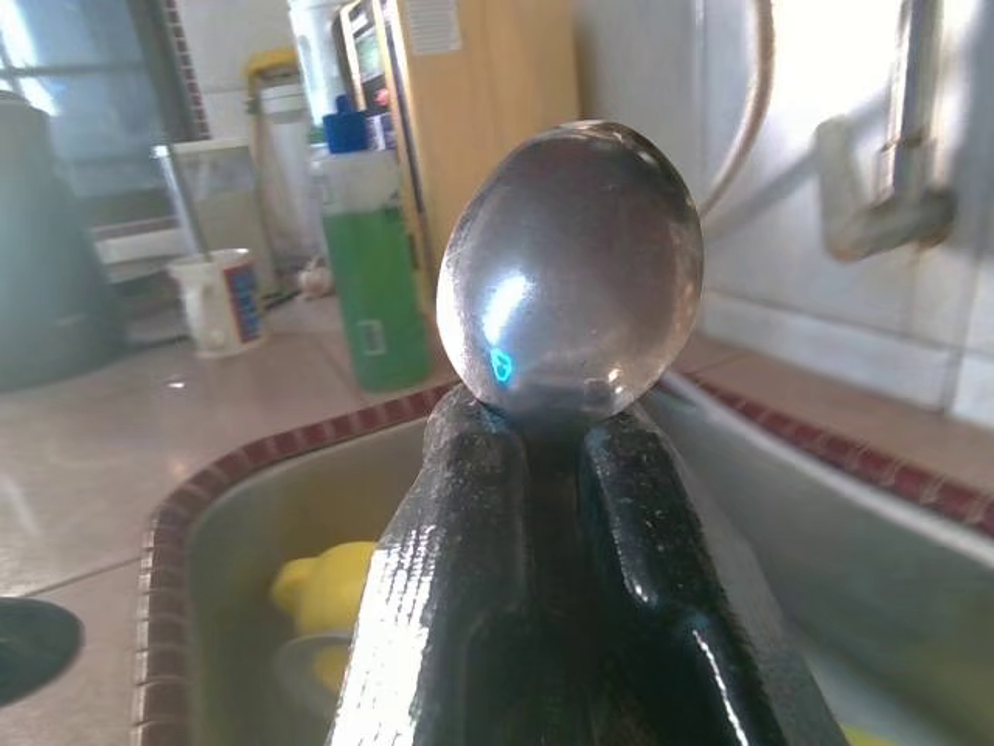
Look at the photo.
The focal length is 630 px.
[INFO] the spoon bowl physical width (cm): 3
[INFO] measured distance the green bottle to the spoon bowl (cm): 37
